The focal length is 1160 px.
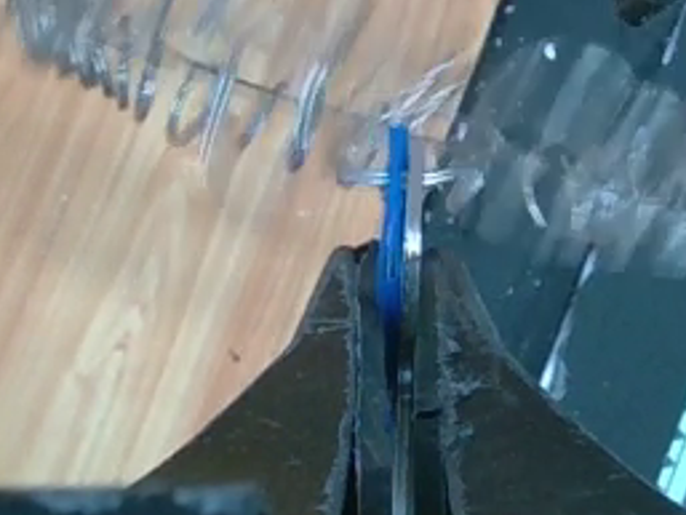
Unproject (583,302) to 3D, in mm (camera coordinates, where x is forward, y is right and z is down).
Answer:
(423, 89, 16)

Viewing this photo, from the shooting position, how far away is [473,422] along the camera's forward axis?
90mm

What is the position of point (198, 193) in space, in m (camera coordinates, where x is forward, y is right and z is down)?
(0.413, -0.051, -0.024)

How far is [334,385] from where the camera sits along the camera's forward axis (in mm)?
99

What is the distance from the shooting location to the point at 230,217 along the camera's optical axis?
41.5 centimetres

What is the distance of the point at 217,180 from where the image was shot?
41.2 centimetres

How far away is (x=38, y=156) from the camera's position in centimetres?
40.8

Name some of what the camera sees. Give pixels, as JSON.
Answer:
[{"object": "blue-headed key", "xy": [396, 198]}]

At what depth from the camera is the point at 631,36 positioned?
415mm

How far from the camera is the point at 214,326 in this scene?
41.8cm

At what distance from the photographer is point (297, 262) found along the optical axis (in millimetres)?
418
